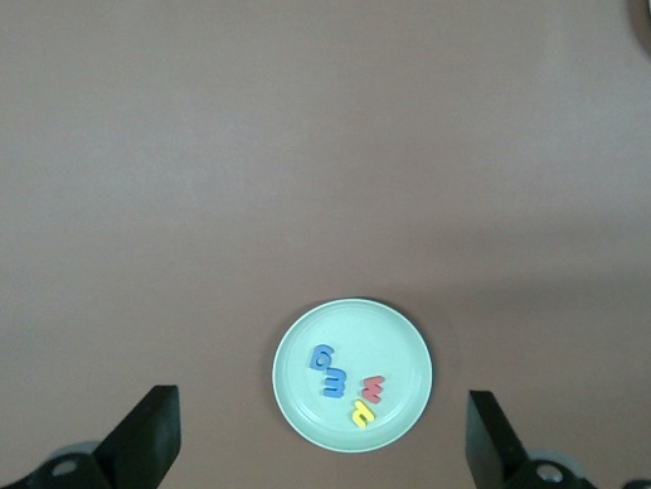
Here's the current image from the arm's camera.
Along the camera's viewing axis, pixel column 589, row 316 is 62.1 cm out.
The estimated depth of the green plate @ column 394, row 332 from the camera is 62.6 cm.
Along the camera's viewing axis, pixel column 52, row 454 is 66.5 cm out.
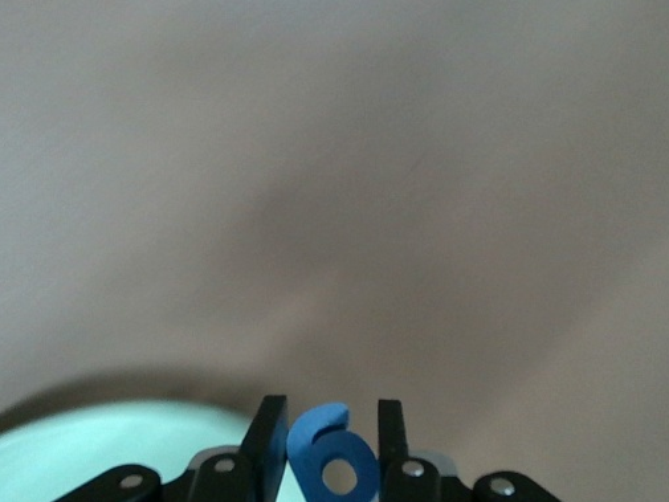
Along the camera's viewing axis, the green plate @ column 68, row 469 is 22.8 cm out.
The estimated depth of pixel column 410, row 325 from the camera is 27.0 cm.
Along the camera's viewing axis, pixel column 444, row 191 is 25.7 cm out.
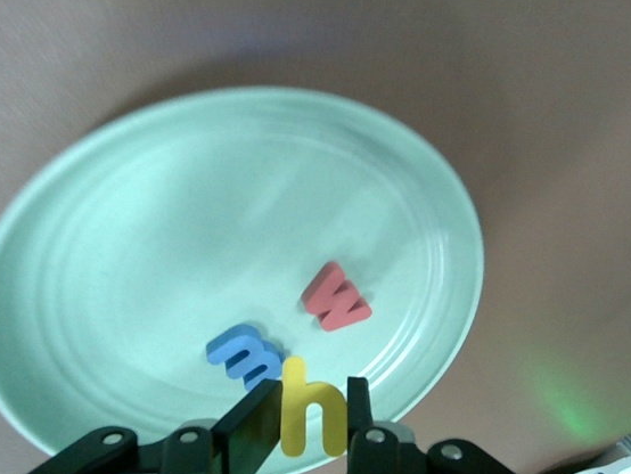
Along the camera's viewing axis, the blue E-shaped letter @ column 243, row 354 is 20.7 cm out.
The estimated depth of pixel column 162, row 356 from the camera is 20.2 cm.
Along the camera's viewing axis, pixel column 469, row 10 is 16.4 cm out.
